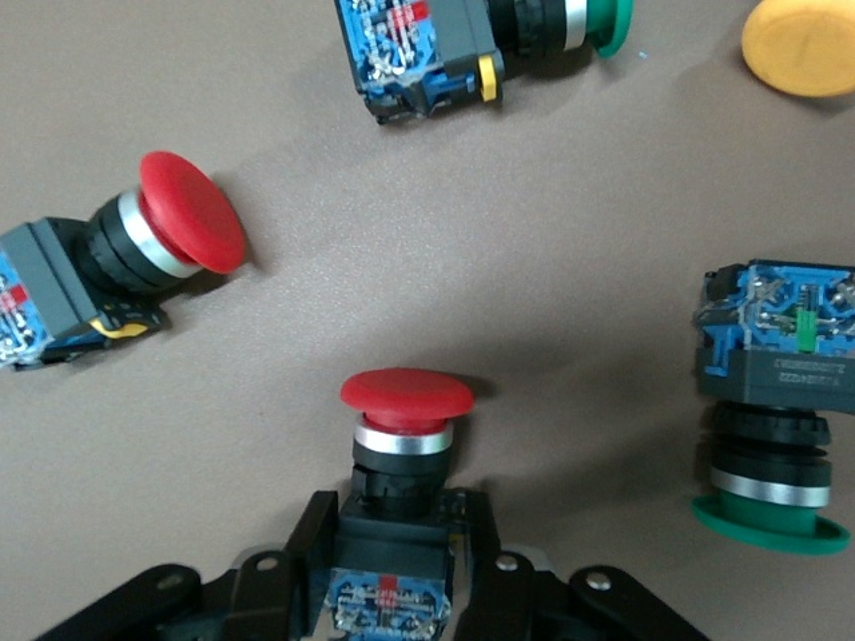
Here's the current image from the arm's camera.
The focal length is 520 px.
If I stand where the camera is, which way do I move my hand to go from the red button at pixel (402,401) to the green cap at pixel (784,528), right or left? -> Right
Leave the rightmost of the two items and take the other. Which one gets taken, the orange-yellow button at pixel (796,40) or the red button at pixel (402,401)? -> The red button
